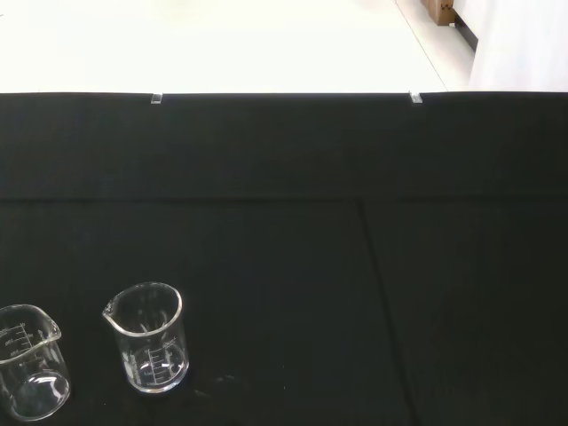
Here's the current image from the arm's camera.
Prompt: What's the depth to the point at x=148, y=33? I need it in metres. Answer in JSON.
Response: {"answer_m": 2.993}

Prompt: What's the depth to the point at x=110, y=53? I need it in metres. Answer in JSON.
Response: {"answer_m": 2.775}

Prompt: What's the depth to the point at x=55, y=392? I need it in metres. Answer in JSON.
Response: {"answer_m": 0.547}

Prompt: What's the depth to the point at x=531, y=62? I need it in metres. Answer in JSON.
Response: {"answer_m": 1.341}

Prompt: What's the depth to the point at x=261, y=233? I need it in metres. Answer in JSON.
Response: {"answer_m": 0.740}

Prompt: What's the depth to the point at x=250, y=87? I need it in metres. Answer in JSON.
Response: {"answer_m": 2.592}

